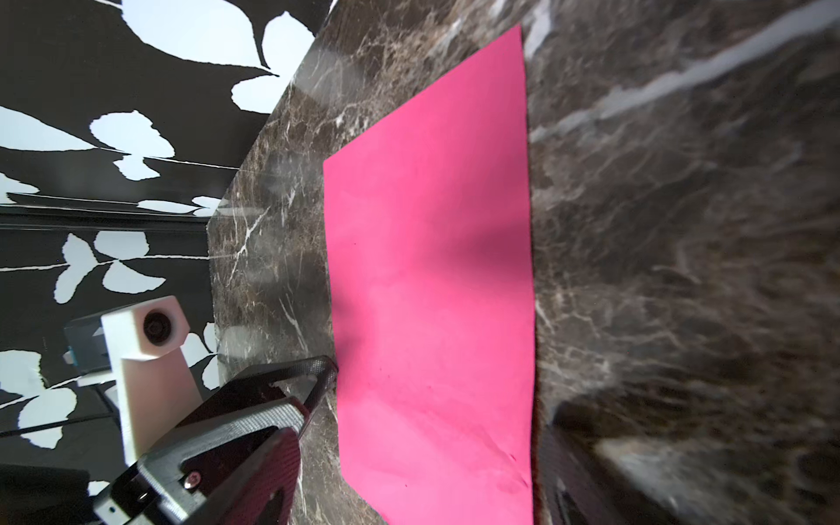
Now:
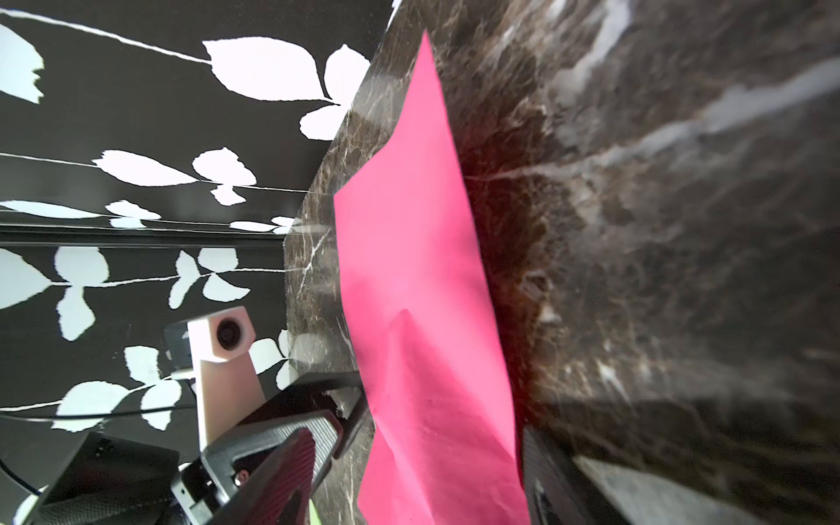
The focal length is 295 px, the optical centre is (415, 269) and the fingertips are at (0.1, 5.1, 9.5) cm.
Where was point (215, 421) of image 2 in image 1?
[145, 427]
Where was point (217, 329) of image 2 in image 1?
[143, 322]
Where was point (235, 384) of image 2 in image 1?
[166, 385]
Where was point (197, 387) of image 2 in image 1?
[119, 391]
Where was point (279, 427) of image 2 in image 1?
[237, 420]
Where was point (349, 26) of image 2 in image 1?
out of view
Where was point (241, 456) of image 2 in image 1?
[190, 457]
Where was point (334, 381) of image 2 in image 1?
[287, 370]
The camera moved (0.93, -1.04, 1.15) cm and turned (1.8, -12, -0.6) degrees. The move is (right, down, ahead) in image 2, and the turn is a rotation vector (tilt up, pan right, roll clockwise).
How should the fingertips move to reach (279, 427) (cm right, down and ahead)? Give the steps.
In image 1: (237, 420)
Lens distortion: small, but non-square pixels can throw off triangulation
Estimated depth ≈ 15.5 cm
Right of the camera ≈ -7.1 cm
Down from the camera ≈ 7.7 cm
Offset = (right, down, depth) − fingertips = (-7.1, 7.7, 15.5) − (0.1, 5.1, 9.5) = (-7.2, 2.6, 6.0) cm
Between the fingers? no
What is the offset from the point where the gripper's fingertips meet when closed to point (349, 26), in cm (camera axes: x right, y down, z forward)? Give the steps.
In image 1: out of view, so can't triangulate
Estimated depth ≈ 22.2 cm
Right of the camera ≈ -5.0 cm
Down from the camera ≈ -17.1 cm
Offset = (right, down, depth) − fingertips = (-5.0, -17.1, 22.2) − (0.1, 5.1, 9.5) = (-5.1, -22.2, 12.7) cm
Between the fingers? no
